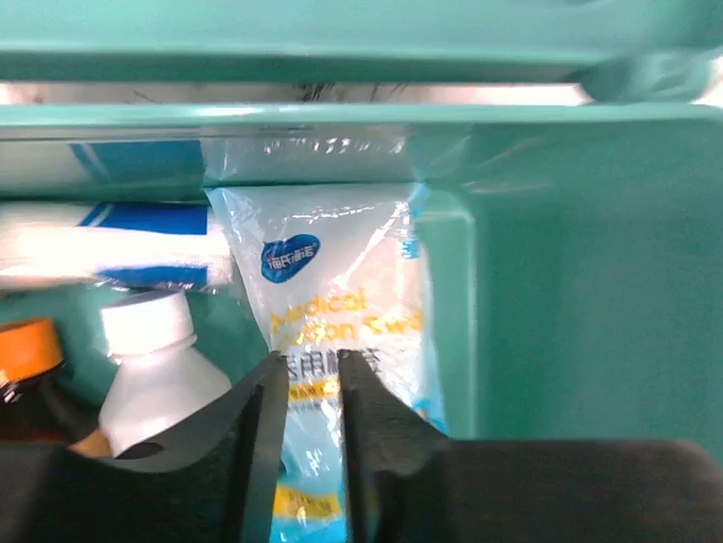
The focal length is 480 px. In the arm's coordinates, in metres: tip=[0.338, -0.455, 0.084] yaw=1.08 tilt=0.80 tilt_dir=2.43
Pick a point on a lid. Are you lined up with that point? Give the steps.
Lid: pixel (10, 352)
Where the gripper would land if lowered straight down: (297, 342)
Offset right in the image ~ -0.093 m
Offset up in the image ~ 0.002 m
Image right, in the arm's axes = (cos(yaw), sin(yaw)) = (cos(1.08), sin(1.08)) = (0.471, 0.882)
Image up, in the arm's axes = (-sin(yaw), cos(yaw)) = (-0.882, 0.471)
Move = offset right * image right + offset up * image up = -0.093 * (0.471, 0.882) + 0.002 * (-0.882, 0.471) = (-0.046, -0.081) m
New position = tip + move = (0.338, -0.455) + (-0.046, -0.081) = (0.292, -0.536) m
Length of the move = sqrt((-0.046)**2 + (-0.081)**2) = 0.093 m
Lined up (within 0.02 m)? 0.093 >= 0.02, so no
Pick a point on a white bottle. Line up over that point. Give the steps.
White bottle: pixel (163, 383)
Where the gripper would land if lowered straight down: (297, 342)
Offset right in the image ~ -0.047 m
Offset up in the image ~ -0.010 m
Image right, in the arm's axes = (cos(yaw), sin(yaw)) = (cos(1.08), sin(1.08)) = (0.471, 0.882)
Image up, in the arm's axes = (-sin(yaw), cos(yaw)) = (-0.882, 0.471)
Move = offset right * image right + offset up * image up = -0.047 * (0.471, 0.882) + (-0.010) * (-0.882, 0.471) = (-0.013, -0.046) m
New position = tip + move = (0.338, -0.455) + (-0.013, -0.046) = (0.325, -0.501) m
Length of the move = sqrt((-0.013)**2 + (-0.046)**2) = 0.048 m
Lined up already (within 0.02 m)? 0.048 >= 0.02, so no
